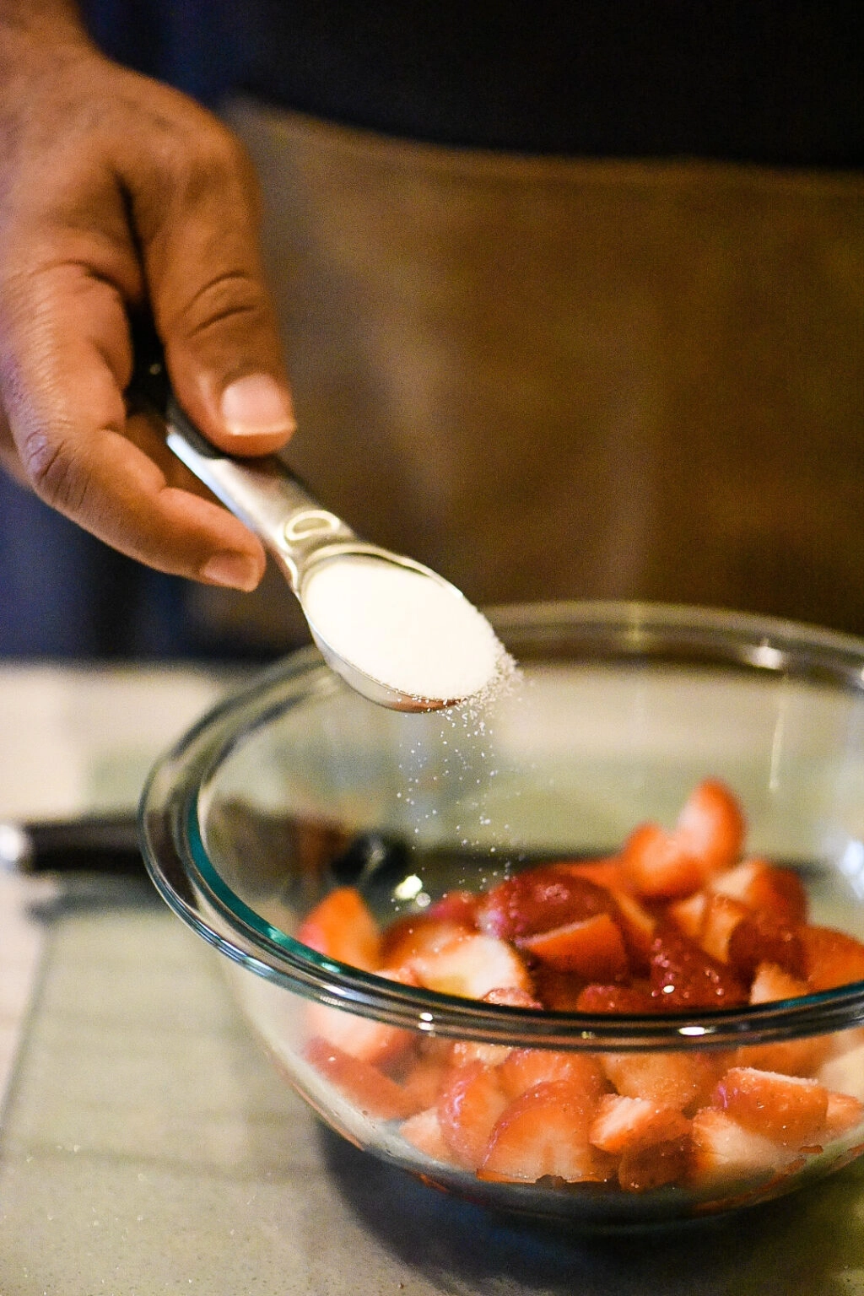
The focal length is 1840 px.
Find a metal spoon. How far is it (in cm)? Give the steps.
Position in the image: (283, 527)
Endpoints: (139, 354), (442, 706)
Apparent size = sqrt((442 - 139)^2 + (706 - 354)^2) = 464 px
Real size ≈ 10.1 cm
Depth = focal length * real size / apparent size = 1840 * 10.1 / 464 = 40.1 cm
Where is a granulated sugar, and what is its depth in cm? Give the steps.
Position in the image: (404, 628)
Endpoints: (309, 580), (503, 677)
Apparent size = sqrt((503 - 309)^2 + (677 - 580)^2) = 217 px
Real size ≈ 4.6 cm
Depth = focal length * real size / apparent size = 1840 * 4.6 / 217 = 39.0 cm
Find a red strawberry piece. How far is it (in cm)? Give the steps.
Position in the image: (540, 902)
Endpoints: (477, 915), (607, 891)
Apparent size = sqrt((607 - 477)^2 + (915 - 891)^2) = 132 px
Real size ≈ 2.9 cm
Depth = focal length * real size / apparent size = 1840 * 2.9 / 132 = 40.4 cm
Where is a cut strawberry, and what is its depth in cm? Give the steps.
Position in the image: (546, 1138)
Endpoints: (483, 1156), (588, 1128)
Apparent size = sqrt((588 - 483)^2 + (1156 - 1128)^2) = 109 px
Real size ≈ 2.1 cm
Depth = focal length * real size / apparent size = 1840 * 2.1 / 109 = 35.4 cm
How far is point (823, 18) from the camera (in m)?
0.544
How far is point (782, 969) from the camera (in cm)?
39.0
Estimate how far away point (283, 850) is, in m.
0.441
